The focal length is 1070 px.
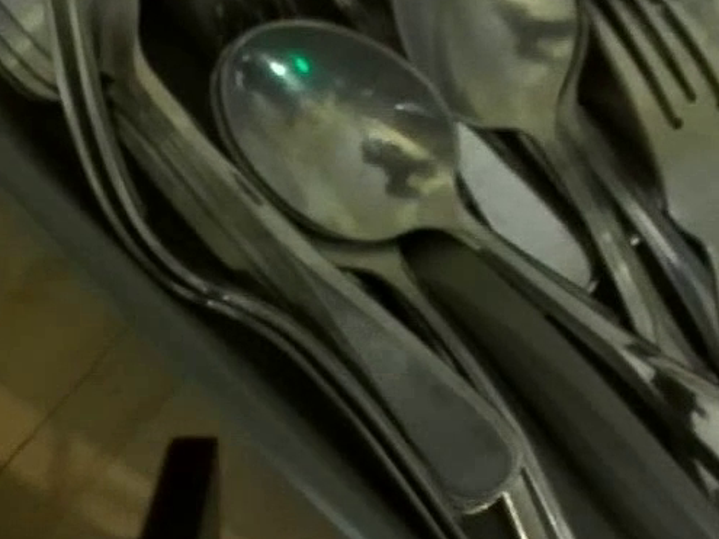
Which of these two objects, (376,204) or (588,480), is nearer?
(376,204)

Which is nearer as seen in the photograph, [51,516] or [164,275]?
[164,275]

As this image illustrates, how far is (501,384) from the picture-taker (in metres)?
0.268

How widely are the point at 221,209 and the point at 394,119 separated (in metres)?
0.044

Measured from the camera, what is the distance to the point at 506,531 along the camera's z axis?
0.278 meters

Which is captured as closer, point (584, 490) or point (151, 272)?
point (151, 272)

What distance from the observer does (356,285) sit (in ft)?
0.857

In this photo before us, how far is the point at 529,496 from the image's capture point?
0.276 m

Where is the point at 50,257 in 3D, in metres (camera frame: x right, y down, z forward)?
(-0.076, -0.003, 0.258)

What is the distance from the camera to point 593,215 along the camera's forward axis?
264 millimetres

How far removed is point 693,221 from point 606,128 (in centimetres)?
3.5

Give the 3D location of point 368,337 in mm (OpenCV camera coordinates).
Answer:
(2, 17, 255)

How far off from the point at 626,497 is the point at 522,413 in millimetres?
34

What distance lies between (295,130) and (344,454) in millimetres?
78

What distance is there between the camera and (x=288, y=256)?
24.9cm

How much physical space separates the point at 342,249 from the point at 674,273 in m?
0.084

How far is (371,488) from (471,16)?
0.110 m

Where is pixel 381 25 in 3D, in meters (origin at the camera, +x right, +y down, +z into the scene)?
(0.005, -0.056, 0.252)

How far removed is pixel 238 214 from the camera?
24.6cm

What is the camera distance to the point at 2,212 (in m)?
0.256

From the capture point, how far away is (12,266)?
0.257 m
